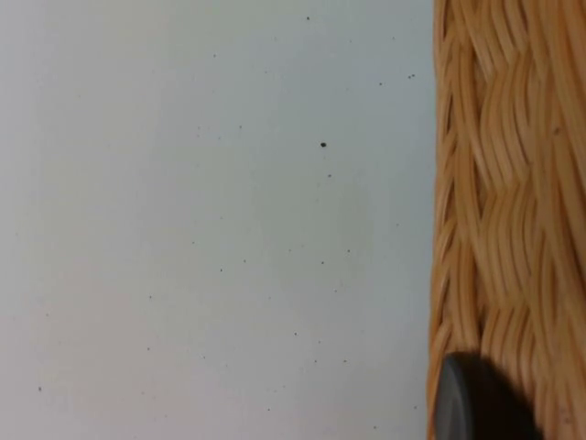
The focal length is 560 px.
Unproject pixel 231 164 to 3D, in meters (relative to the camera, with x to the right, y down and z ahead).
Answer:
(-0.026, -0.027, 0.227)

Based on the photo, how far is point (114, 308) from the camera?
20.1 centimetres

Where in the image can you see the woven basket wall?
[504, 183]

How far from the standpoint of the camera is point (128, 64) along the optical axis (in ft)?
0.70

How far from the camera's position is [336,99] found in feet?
0.82

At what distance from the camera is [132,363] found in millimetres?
202

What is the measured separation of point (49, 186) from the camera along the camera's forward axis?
19.7cm

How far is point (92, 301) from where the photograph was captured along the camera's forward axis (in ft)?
0.65

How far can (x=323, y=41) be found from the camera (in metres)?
0.25

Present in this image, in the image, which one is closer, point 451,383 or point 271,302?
point 451,383

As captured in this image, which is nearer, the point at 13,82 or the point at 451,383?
the point at 451,383

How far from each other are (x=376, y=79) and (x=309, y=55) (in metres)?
0.03

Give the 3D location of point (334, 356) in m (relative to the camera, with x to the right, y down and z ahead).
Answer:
(0.016, 0.052, 0.234)

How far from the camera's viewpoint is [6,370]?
0.18 meters

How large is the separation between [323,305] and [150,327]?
0.07 metres

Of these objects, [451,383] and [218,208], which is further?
[218,208]

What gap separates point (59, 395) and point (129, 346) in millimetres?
27

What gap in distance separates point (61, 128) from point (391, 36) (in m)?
0.15
